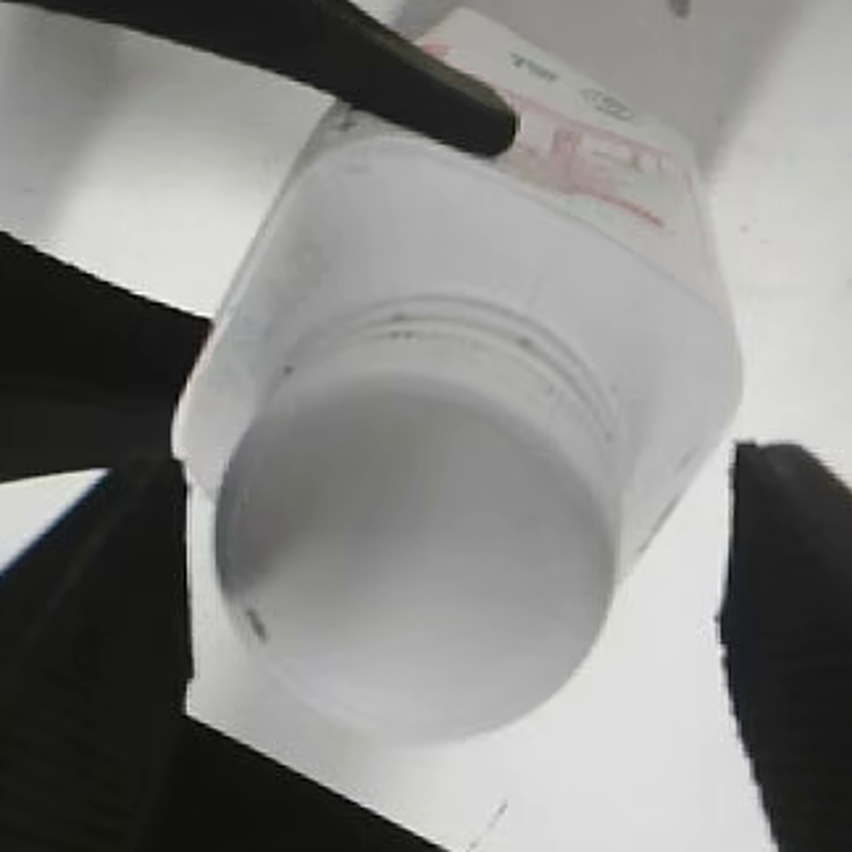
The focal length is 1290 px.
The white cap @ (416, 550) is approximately 0.04 m in width.
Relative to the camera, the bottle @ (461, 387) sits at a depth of 0.12 m.
